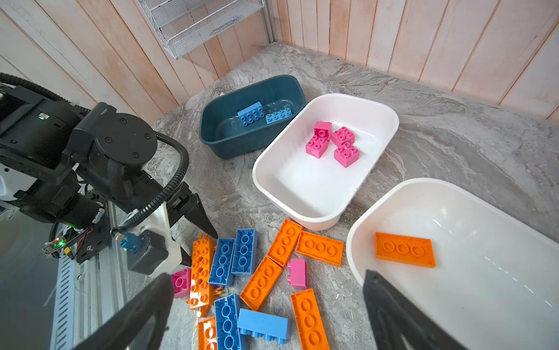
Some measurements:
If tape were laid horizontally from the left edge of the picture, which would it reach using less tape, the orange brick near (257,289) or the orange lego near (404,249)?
the orange brick

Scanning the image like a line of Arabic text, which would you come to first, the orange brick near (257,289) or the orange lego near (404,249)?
the orange lego

